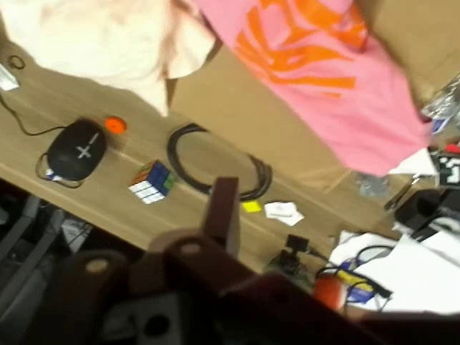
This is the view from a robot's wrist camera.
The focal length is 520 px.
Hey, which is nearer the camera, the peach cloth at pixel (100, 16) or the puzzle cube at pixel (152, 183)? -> peach cloth
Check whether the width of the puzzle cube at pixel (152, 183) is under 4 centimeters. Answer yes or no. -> No
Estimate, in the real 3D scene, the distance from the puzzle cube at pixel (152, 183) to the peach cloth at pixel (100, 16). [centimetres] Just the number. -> 67.1
